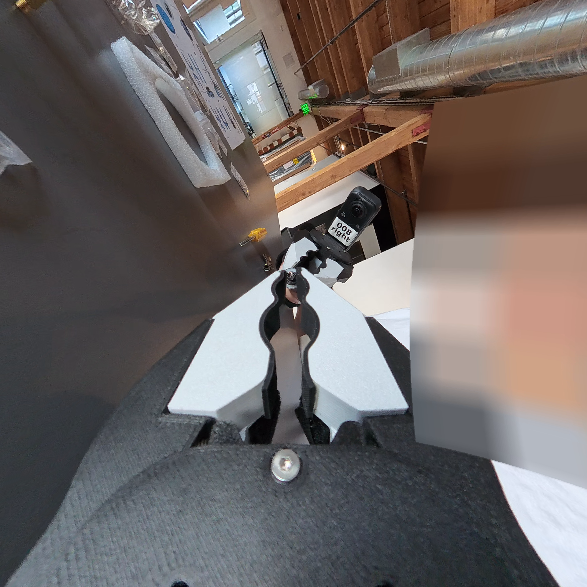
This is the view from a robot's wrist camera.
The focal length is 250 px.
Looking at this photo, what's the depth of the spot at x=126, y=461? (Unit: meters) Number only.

0.054

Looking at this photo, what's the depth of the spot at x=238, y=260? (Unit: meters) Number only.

0.274

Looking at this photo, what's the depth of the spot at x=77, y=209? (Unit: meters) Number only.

0.107

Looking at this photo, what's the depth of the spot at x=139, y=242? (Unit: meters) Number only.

0.136

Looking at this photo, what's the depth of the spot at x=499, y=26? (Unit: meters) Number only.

1.567

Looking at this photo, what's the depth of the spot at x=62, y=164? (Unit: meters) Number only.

0.110

